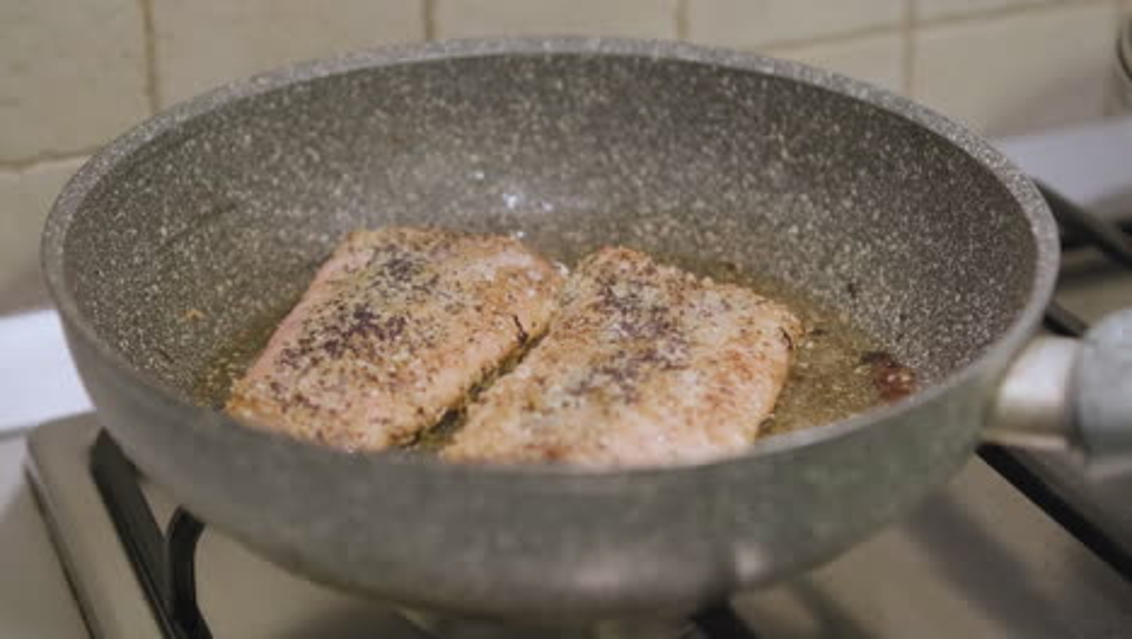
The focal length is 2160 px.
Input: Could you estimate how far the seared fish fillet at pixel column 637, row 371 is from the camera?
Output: 0.580 m
